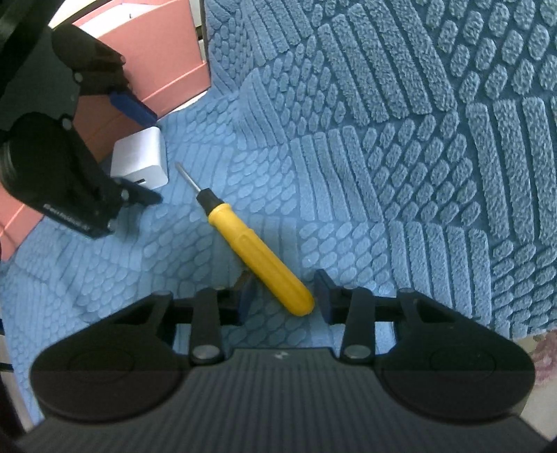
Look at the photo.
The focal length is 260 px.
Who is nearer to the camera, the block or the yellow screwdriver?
the yellow screwdriver
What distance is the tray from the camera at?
approximately 19.9 centimeters
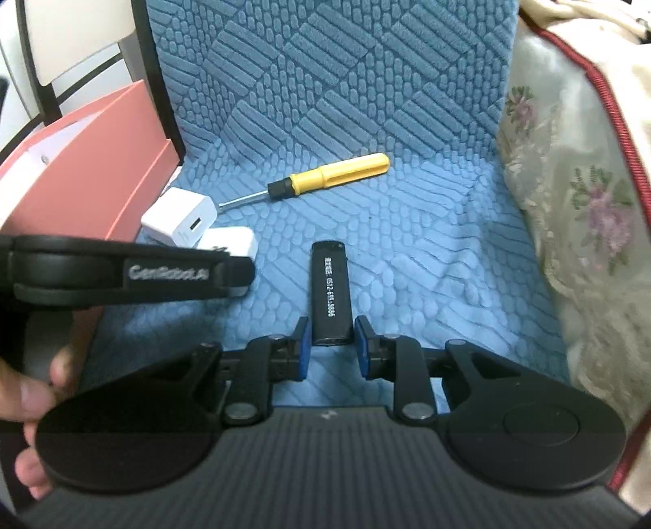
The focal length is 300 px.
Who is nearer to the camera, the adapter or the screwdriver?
the adapter
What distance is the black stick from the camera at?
approximately 17.6 centimeters
